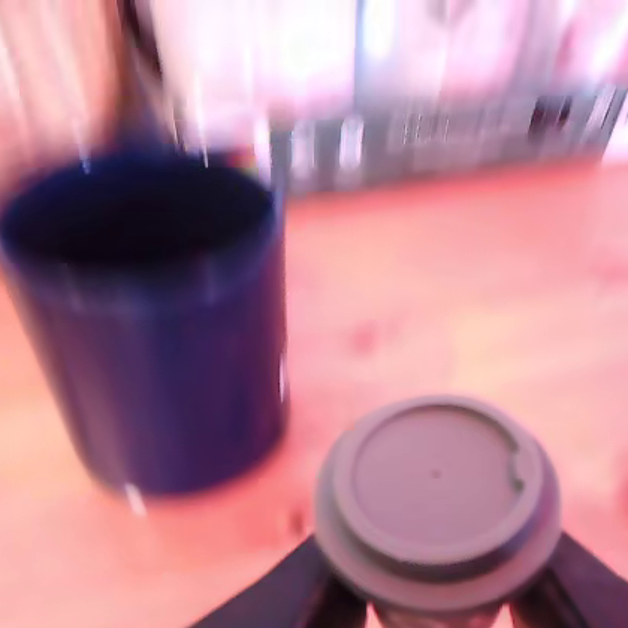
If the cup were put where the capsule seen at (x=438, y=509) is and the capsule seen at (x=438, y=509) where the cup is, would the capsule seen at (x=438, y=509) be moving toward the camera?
No.
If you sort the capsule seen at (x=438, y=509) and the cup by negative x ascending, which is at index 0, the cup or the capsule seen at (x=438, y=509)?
The capsule.
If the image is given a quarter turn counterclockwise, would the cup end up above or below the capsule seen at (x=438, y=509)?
Below.
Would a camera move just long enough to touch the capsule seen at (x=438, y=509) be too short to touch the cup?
Yes.
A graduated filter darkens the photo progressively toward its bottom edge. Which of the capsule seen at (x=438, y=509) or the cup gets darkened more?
The capsule.
